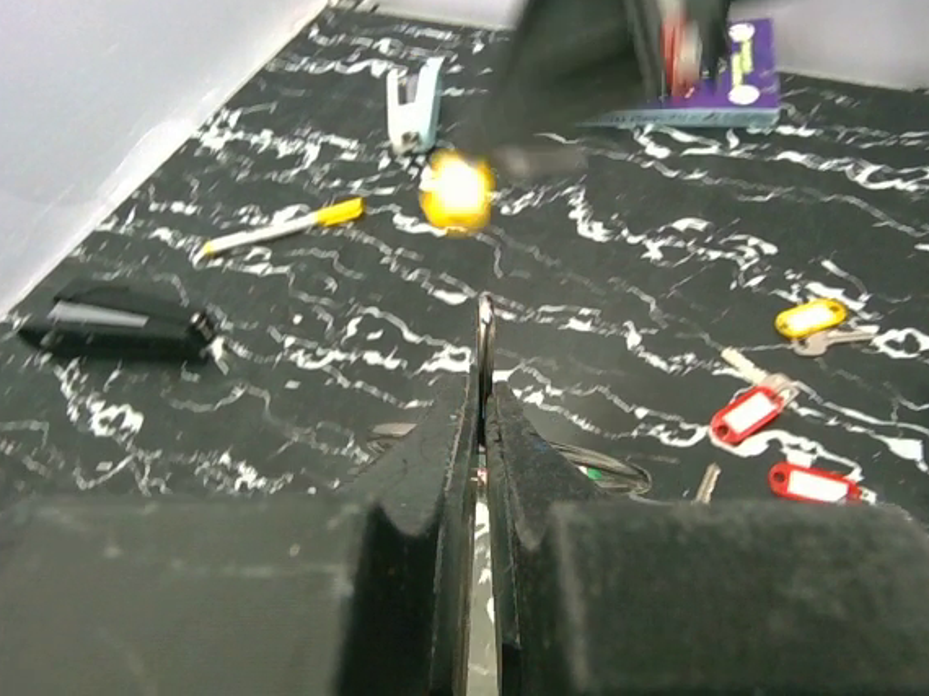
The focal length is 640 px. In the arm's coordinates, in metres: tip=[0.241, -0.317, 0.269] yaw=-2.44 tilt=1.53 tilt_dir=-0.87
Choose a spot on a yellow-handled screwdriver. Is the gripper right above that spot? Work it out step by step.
Yellow-handled screwdriver: at (286, 227)
Spot straight below the gripper: (537, 622)
Offset right in the picture ≈ -0.202 m
Offset up in the picture ≈ 0.317 m
Picture right, in the arm's axes = (cos(yaw), sin(yaw)) = (cos(-2.44), sin(-2.44)) = (-0.764, -0.645)
Picture up, in the arm's axes = (-sin(yaw), cos(yaw)) = (0.645, -0.764)
Move = offset right * picture right + offset up * picture up = -0.202 * (-0.764, -0.645) + 0.317 * (0.645, -0.764) = (0.359, -0.112) m
New position = tip + move = (0.241, -0.317) + (0.359, -0.112) = (0.600, -0.429) m
Length of the move = sqrt(0.359^2 + (-0.112)^2) = 0.376 m
Lined up (within 0.02 m)? 0.376 >= 0.02, so no
